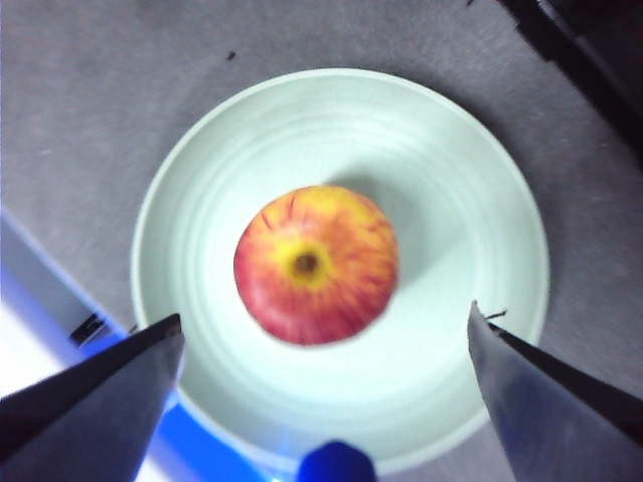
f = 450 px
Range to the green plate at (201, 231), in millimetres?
238 mm, roughly.

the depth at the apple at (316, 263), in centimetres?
Its depth is about 17.5 cm.

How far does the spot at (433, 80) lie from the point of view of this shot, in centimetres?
That's 23.3 cm.

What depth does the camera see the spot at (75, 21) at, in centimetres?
Close to 24.2 cm.

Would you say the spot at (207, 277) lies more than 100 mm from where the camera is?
yes

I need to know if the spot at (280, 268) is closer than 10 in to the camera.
yes

